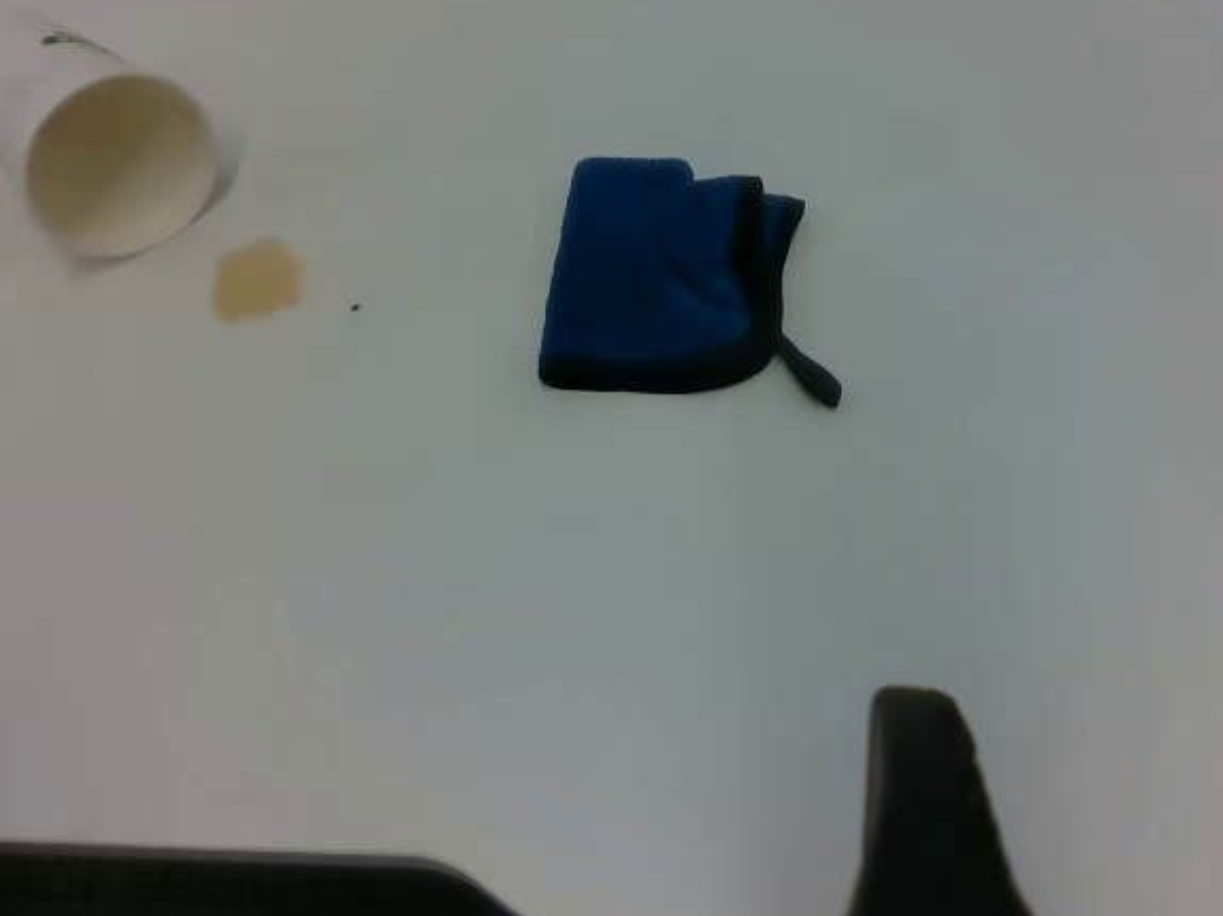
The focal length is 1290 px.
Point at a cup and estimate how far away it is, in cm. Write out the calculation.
Position in the image: (107, 145)
Opposite edges: (108, 50), (108, 256)
Apparent size = 256 − 50 = 206 px
Actual size ≈ 9.5 cm
Distance = focal length × actual size / apparent size = 1290 × 9.5 / 206 = 59.5 cm
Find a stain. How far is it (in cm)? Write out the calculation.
Position in the image: (258, 284)
Opposite edges: (216, 285), (301, 272)
Apparent size = √((301 − 216)² + (285 − 272)²) = 86 px
Actual size ≈ 3.8 cm
Distance = focal length × actual size / apparent size = 1290 × 3.8 / 86 = 57.0 cm
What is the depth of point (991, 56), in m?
0.663
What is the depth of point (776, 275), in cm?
58.1
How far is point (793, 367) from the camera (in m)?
0.559
